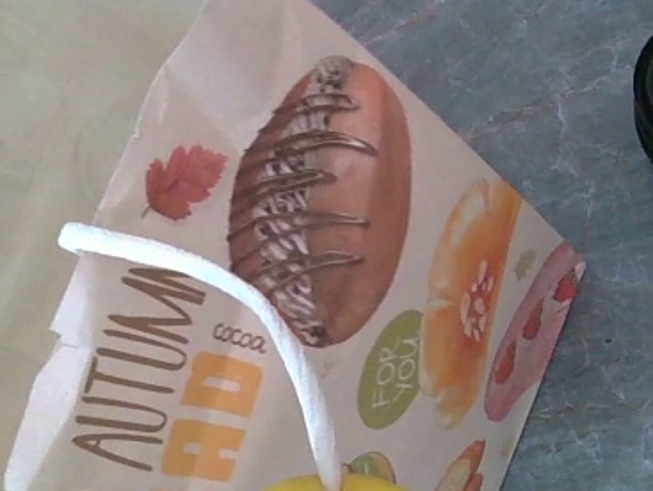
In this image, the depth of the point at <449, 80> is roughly 42.8 cm.
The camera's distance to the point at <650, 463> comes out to 31.1 cm.
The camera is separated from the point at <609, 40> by 37.8 cm.
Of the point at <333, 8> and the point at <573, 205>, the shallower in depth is the point at <573, 205>.
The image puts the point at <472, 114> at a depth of 41.2 cm.
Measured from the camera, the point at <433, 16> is 44.7 cm away.
